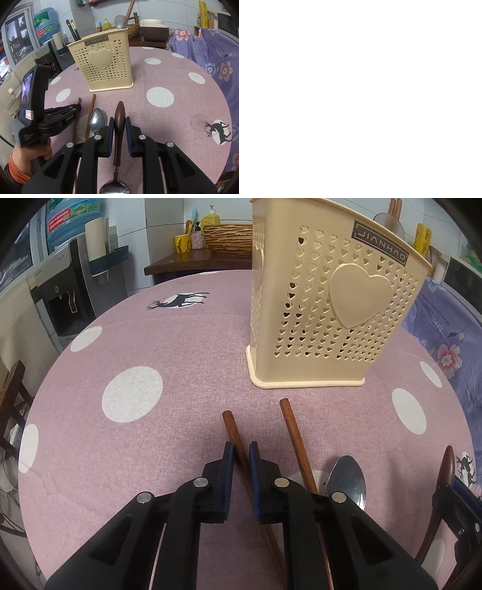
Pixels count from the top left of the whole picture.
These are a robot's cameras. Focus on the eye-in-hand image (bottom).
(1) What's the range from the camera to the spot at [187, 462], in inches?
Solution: 4.8
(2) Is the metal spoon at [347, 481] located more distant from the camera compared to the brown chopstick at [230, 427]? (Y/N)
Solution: N
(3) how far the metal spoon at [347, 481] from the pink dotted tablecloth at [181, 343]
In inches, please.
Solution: 8.3
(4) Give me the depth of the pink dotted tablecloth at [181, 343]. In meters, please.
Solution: 0.202
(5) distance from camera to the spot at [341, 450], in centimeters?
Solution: 13.2
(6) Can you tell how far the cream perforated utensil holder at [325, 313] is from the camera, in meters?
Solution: 0.105
